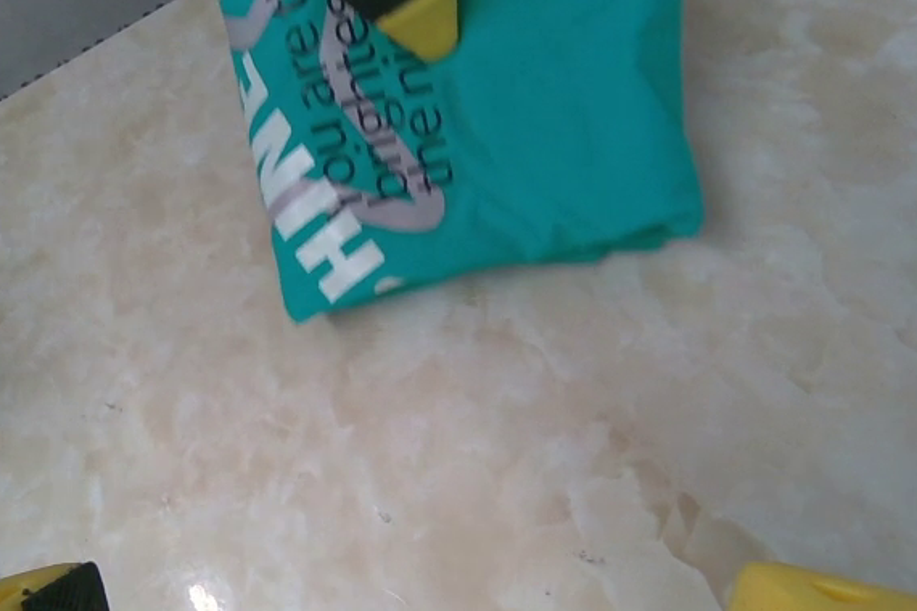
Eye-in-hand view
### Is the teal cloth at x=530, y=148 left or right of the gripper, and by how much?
Around 4.9 cm right.

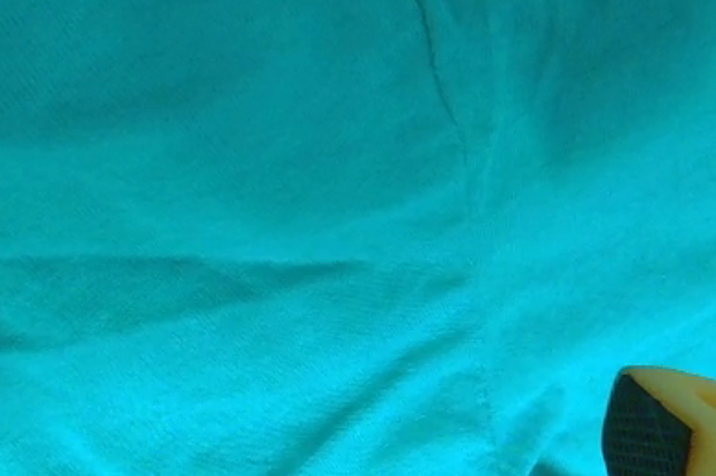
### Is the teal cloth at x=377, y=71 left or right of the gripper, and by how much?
Around 1.4 cm right.

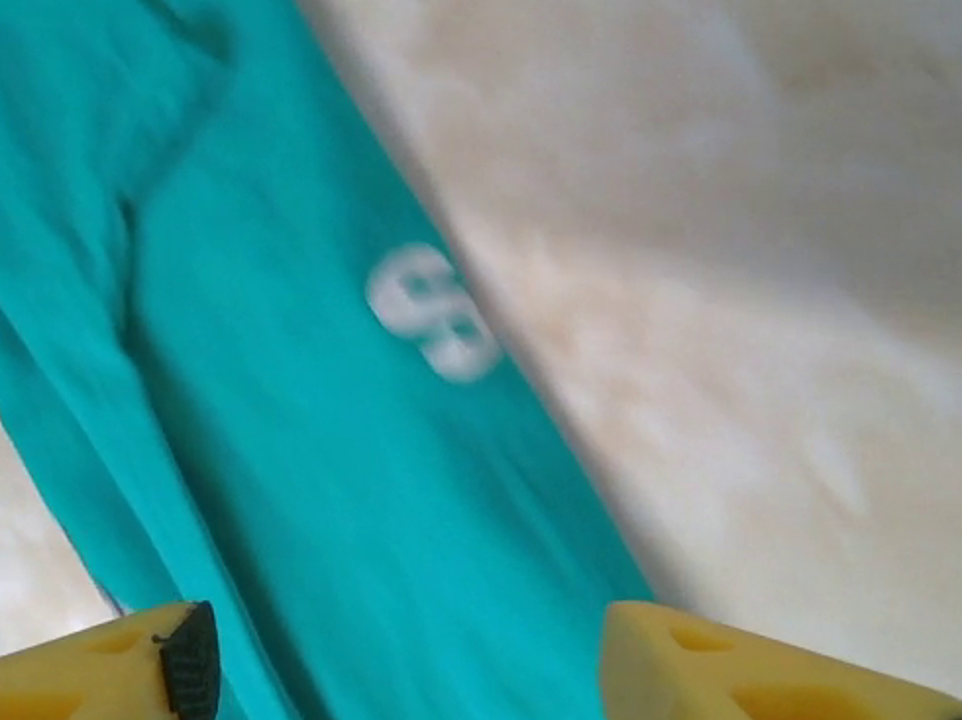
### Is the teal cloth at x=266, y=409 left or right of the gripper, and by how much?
Around 3.6 cm left.

